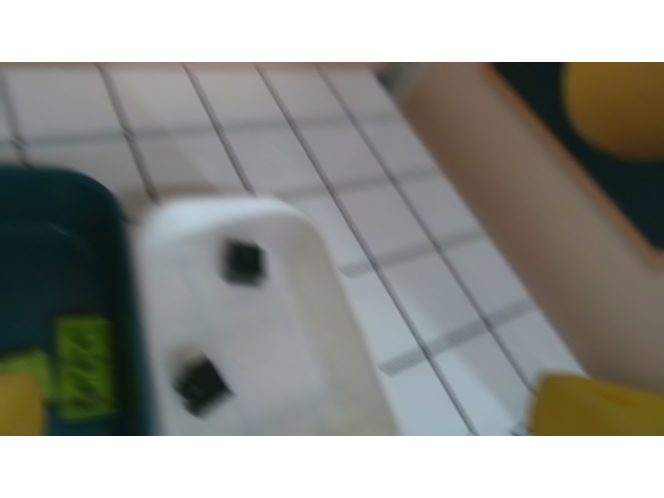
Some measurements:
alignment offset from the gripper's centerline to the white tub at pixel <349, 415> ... 54 millimeters to the right / 239 millimeters down
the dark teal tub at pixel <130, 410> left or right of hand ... Left
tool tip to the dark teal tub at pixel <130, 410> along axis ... 151 millimeters
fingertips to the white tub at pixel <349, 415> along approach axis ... 209 millimeters
